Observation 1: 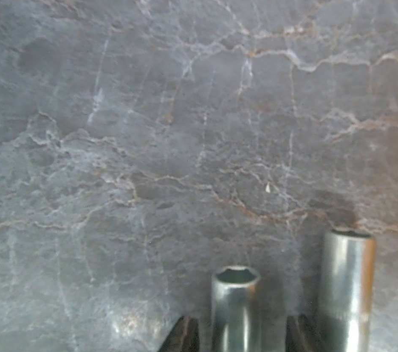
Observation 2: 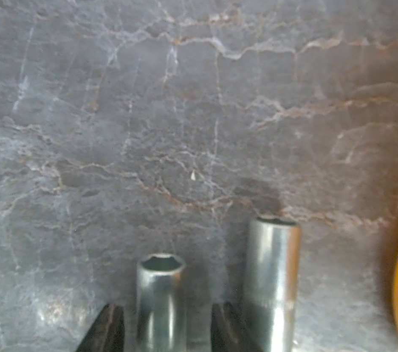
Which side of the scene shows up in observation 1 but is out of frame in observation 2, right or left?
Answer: left
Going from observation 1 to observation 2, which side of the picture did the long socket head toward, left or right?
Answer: left
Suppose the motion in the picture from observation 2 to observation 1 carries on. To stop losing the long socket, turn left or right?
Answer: right
